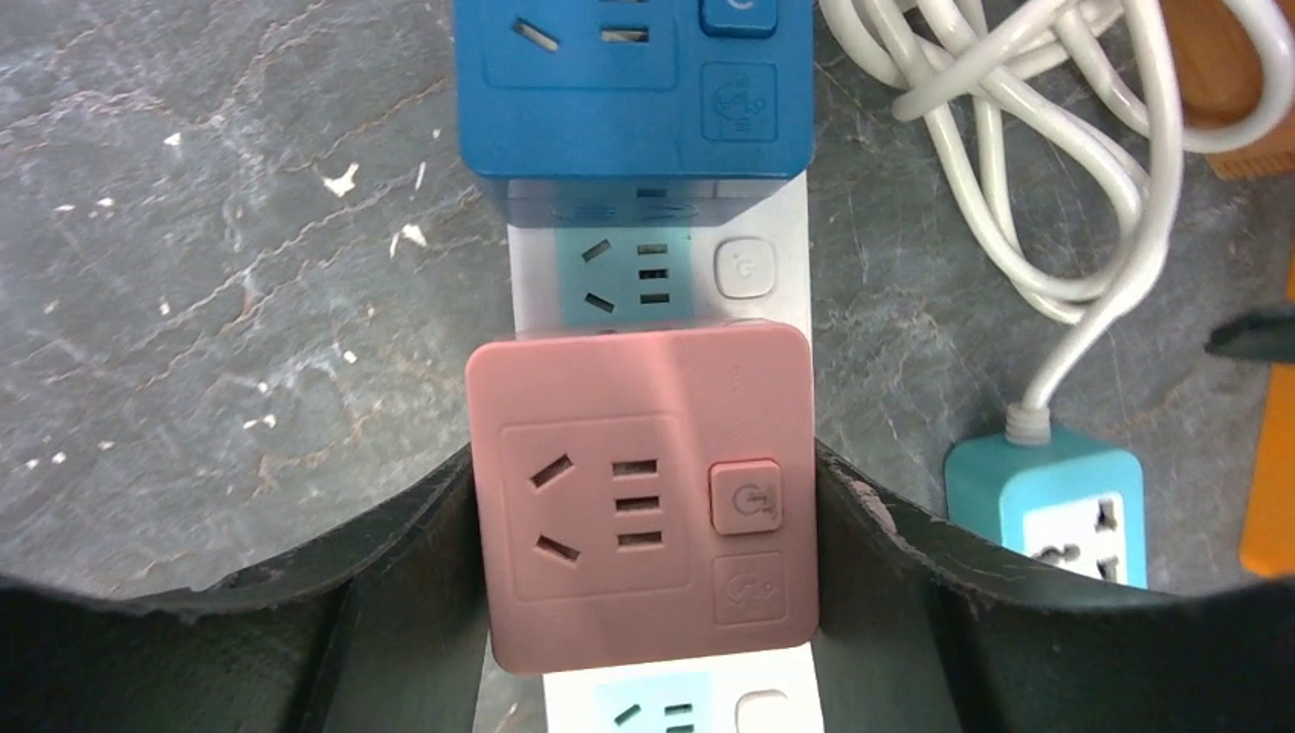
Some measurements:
Operator: Compared with the blue plug block at pixel (x=1059, y=487), does the pink plug at pixel (x=645, y=428) need the focus ring turned more toward minimum focus?
Robot: Yes
Operator: If the image were rotated by two quarter turns, would the blue plug block at pixel (x=1059, y=487) sit on the right or left?
Robot: Left
Operator: Which way should the wrist camera pan, right or left, to bring the blue plug block at pixel (x=1059, y=487) to the middle of the image?
Robot: Right
Operator: Moving straight from the camera at a steady speed, which of the pink plug at pixel (x=645, y=428) or the blue plug block at pixel (x=1059, y=487) would be reached sooner?
Robot: The pink plug
